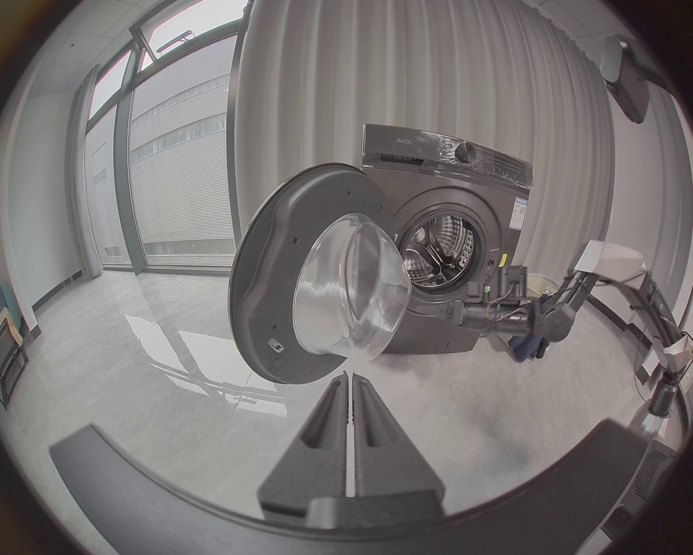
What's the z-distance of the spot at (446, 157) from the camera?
43.2 cm.
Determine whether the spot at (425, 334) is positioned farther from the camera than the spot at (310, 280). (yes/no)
Yes.
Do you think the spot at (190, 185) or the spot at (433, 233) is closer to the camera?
The spot at (433, 233).
